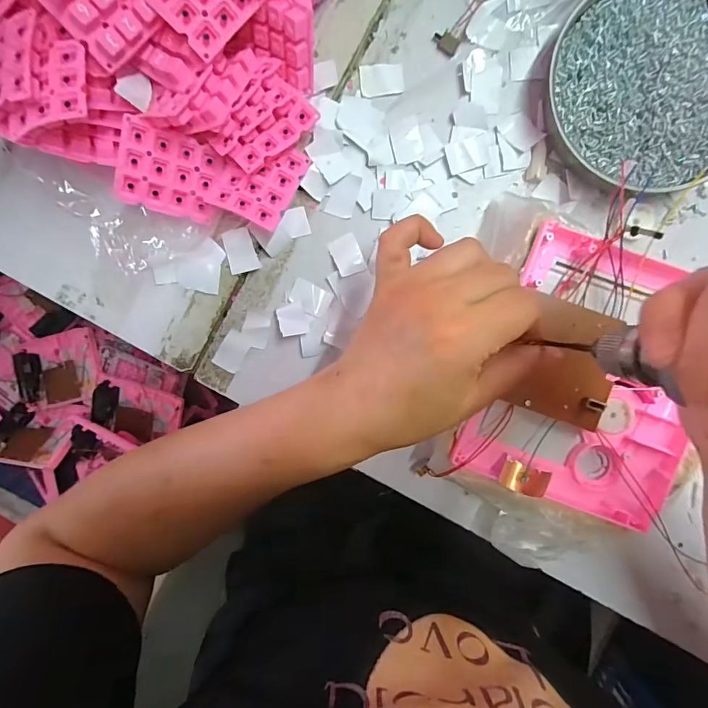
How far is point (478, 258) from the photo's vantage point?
0.706 feet

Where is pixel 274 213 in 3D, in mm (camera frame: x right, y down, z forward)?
(-53, -93, 273)

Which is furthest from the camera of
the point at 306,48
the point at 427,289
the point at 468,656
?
the point at 306,48

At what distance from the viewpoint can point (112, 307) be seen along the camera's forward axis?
301 millimetres

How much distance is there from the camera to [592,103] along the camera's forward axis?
28.0 cm

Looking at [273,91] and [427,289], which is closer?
[427,289]

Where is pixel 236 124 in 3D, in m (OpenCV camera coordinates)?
(-0.073, -0.142, 0.257)

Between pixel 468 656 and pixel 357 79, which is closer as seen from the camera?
pixel 468 656

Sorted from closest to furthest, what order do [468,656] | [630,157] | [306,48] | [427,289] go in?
[427,289] → [468,656] → [306,48] → [630,157]

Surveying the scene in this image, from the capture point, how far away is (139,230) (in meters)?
0.278

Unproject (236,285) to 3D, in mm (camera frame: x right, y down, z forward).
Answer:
(-85, -50, 301)

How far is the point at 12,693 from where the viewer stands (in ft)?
0.606

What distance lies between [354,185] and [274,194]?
0.190 feet

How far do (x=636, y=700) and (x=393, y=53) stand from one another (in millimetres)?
1010

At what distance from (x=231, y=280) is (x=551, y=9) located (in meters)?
0.285

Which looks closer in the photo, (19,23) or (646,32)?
(19,23)

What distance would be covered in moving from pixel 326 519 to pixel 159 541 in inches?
5.42

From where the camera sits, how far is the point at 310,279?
0.300 meters

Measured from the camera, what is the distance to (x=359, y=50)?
11.12 inches

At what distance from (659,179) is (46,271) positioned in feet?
1.406

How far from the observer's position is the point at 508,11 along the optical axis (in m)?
0.281

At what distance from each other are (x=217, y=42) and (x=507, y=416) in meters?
0.282

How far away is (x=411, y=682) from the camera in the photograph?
0.204 meters
